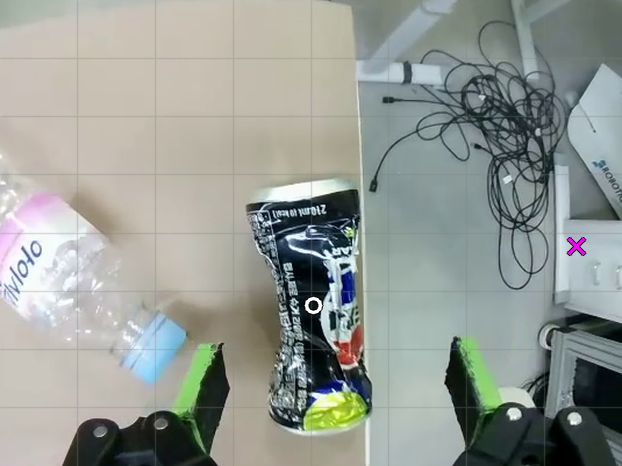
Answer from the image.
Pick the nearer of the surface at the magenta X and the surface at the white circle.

the surface at the white circle

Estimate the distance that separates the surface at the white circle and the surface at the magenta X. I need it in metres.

1.293 m

